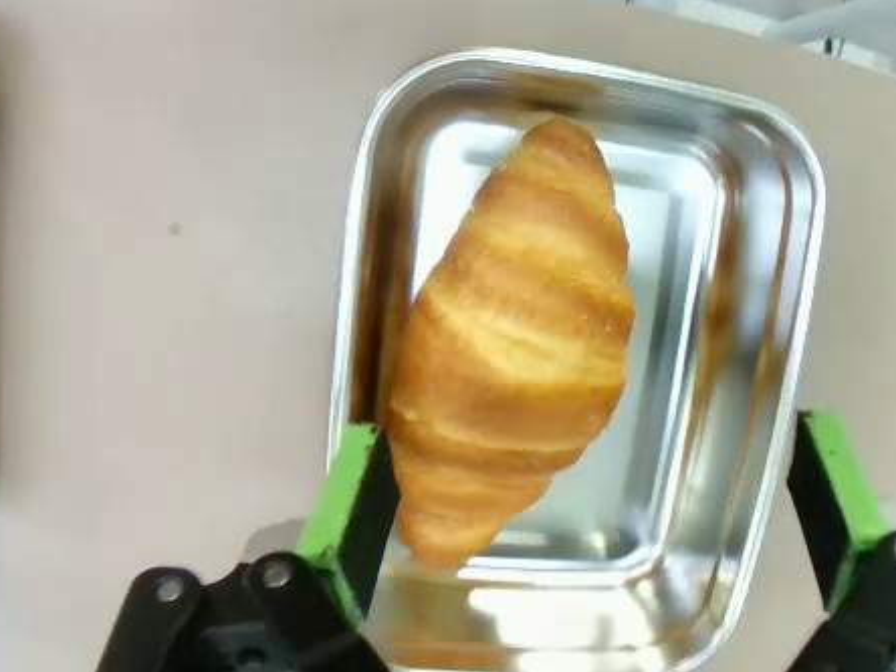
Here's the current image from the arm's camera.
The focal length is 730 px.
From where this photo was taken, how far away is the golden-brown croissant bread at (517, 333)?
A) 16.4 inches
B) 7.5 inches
B)

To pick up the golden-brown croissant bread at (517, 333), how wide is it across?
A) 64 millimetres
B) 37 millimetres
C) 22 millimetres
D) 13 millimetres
A)

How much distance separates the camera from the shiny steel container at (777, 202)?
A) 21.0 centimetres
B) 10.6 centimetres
A)

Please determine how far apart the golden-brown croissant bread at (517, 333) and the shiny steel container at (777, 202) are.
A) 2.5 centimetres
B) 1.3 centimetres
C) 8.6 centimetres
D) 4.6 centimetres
C)

